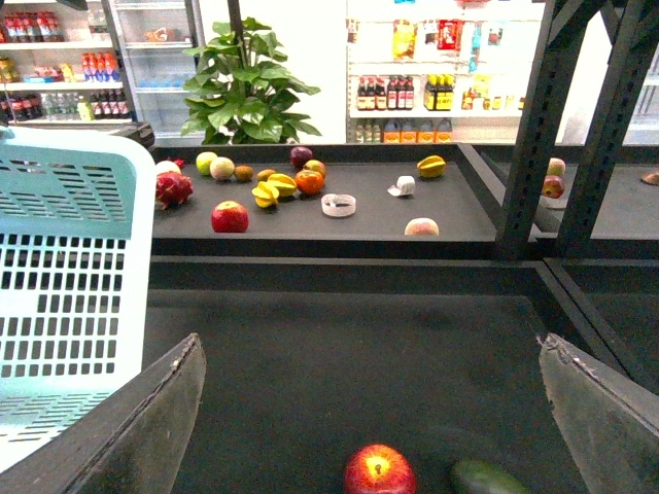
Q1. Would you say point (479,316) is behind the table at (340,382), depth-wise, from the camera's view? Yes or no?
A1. Yes.

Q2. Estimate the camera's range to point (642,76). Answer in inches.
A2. 25.5 in.

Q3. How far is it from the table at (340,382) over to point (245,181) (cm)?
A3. 88.1 cm.

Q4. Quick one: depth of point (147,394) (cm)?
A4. 7.5 cm.

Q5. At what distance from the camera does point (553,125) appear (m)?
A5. 0.679 m.

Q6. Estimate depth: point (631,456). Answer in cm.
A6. 7.2 cm.

